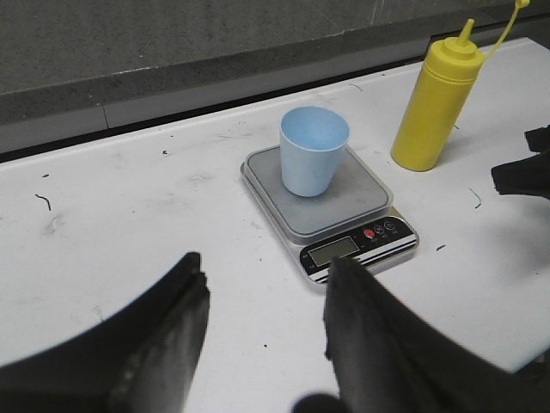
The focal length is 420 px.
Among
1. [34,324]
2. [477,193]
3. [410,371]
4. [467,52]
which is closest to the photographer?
[410,371]

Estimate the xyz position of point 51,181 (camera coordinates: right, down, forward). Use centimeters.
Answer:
(-27.8, -0.7, 52.5)

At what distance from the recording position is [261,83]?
66.5cm

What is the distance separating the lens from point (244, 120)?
0.645 meters

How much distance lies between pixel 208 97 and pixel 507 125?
481 mm

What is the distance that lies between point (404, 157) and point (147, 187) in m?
0.347

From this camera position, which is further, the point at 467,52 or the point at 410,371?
the point at 467,52

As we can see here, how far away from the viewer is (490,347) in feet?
1.368

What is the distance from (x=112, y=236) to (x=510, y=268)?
0.455 m

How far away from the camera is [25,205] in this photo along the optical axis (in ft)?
1.628

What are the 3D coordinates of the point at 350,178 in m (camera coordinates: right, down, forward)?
(0.092, -0.011, 0.518)

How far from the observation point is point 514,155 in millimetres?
634

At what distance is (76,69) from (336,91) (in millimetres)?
401

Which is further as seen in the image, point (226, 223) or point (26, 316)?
point (226, 223)

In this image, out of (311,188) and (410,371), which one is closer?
(410,371)

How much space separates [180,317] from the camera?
91 mm

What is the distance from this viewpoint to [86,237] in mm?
471

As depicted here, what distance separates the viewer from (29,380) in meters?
0.060

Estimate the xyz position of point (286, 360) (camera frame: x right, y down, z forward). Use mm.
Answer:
(10, 160, 392)

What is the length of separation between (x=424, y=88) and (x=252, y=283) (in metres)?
0.308

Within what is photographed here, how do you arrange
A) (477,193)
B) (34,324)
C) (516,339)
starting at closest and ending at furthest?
(34,324) → (516,339) → (477,193)

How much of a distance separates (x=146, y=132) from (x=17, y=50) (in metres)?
0.187

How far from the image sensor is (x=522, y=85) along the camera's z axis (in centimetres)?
78.0
